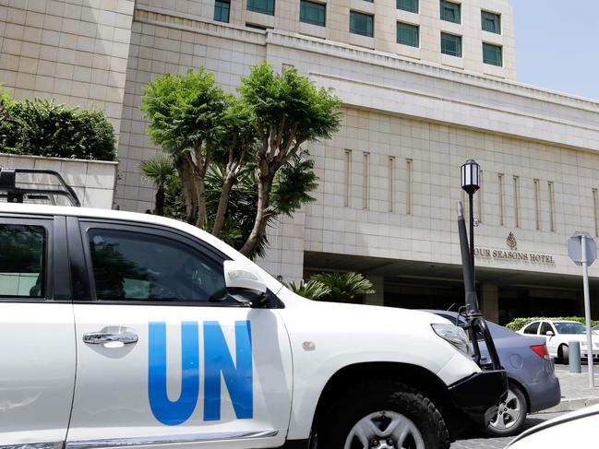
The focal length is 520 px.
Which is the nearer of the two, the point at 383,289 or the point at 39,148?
the point at 39,148

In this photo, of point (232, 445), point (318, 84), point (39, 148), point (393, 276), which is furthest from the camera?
point (393, 276)

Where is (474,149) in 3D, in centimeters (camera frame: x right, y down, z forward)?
(949, -405, 2839)

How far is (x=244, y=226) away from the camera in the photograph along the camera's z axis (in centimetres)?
1673

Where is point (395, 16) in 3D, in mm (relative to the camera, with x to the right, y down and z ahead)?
(6331, -13757, 34594)

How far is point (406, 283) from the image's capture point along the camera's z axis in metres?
33.7

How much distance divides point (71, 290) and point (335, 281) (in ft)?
44.2

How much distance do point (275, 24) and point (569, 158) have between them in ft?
62.6

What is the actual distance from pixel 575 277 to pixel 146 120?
2440cm

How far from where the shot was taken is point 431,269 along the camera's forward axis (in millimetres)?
28859

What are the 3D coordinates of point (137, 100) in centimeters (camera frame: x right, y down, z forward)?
(-722, -550, 2333)

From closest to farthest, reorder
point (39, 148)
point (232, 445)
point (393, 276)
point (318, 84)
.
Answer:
point (232, 445), point (39, 148), point (318, 84), point (393, 276)

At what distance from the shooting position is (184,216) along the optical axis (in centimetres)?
1803

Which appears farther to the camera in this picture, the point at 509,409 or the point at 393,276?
the point at 393,276

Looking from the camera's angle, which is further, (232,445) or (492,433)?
(492,433)

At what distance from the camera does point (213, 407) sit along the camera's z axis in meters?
2.80

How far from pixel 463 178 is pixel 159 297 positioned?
7.92 m

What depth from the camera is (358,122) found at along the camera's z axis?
86.9 feet

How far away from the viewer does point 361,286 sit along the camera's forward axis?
16266 millimetres

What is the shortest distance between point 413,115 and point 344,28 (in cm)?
963

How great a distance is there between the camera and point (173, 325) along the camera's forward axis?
2.88 metres

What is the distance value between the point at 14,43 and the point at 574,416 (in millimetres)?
20720

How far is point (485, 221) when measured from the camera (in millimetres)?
27406
